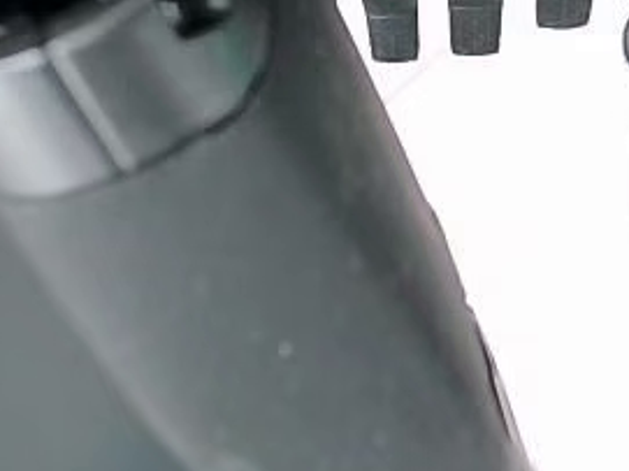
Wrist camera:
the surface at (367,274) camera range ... 6.7 centimeters
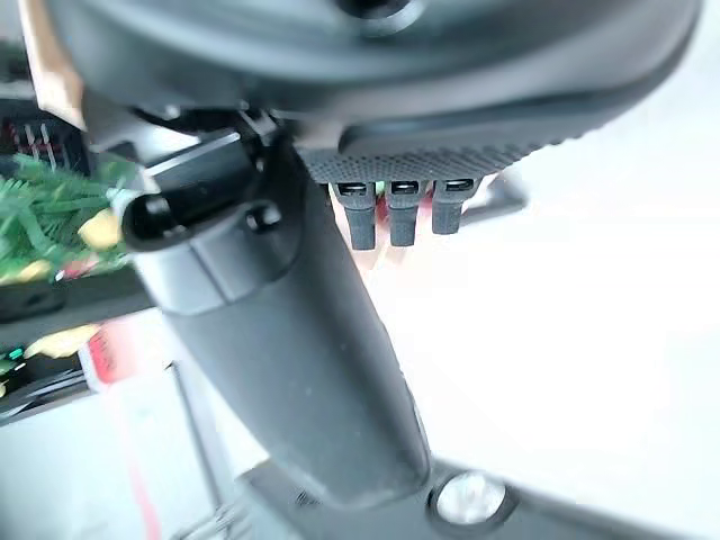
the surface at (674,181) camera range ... 17.5 centimeters
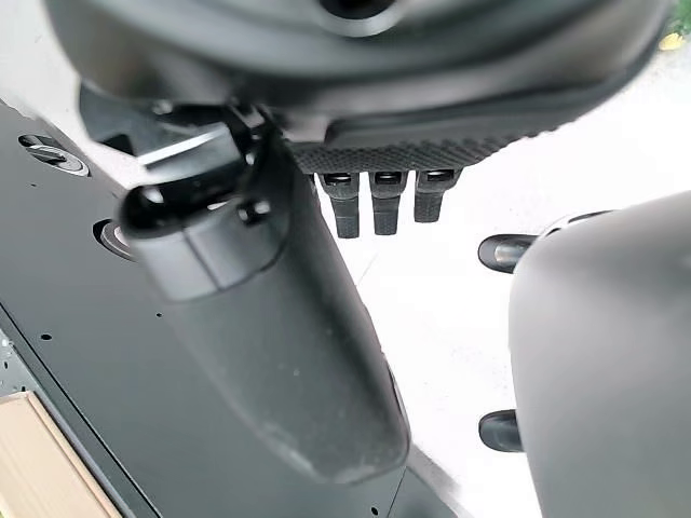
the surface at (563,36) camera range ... 4.4 centimeters
